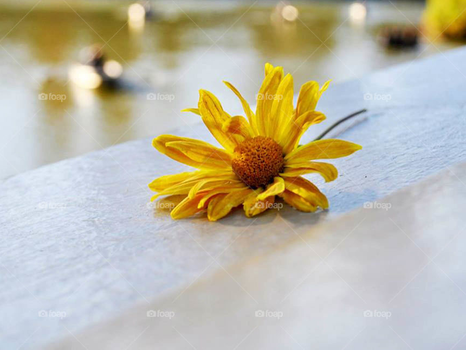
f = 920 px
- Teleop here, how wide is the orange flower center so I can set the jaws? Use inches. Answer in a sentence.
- The orange flower center is approximately 0.6 inches in width.
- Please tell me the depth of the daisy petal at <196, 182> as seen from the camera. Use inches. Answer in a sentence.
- The daisy petal at <196, 182> has a depth from the camera of 10.2 inches.
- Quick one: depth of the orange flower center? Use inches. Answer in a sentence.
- The orange flower center is at a depth of 10.1 inches.
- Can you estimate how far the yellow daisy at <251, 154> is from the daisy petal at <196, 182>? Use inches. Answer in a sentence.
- The estimated distance from the yellow daisy at <251, 154> to the daisy petal at <196, 182> is 0.7 inches.
